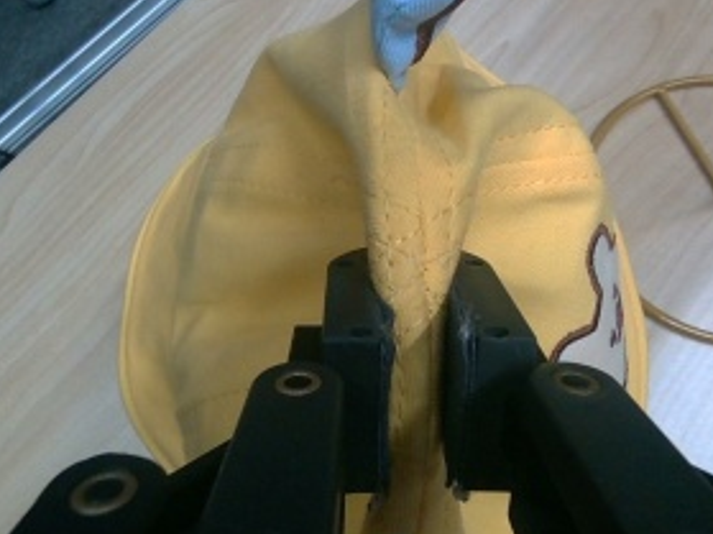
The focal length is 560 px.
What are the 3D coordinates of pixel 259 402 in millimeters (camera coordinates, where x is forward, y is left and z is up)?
(68, 12, -17)

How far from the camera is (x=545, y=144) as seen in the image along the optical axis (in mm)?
149

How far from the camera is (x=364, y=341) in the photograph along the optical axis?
0.08 m

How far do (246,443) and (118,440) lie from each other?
271 millimetres

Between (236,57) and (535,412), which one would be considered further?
(236,57)

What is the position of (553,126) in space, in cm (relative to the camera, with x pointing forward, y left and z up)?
(15.0, -5.3, 3.8)

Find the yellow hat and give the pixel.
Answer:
(348, 228)

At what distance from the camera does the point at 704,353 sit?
0.28 metres

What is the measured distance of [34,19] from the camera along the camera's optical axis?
1175 millimetres

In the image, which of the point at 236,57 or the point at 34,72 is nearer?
the point at 236,57

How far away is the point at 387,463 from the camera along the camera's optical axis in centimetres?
8.3

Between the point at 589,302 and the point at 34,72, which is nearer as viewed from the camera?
the point at 589,302

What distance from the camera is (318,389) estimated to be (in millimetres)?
71

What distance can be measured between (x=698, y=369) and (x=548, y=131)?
202 mm

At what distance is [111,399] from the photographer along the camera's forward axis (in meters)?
0.30

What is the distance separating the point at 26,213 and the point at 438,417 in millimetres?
337

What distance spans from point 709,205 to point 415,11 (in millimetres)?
283

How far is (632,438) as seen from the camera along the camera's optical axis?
0.06 meters
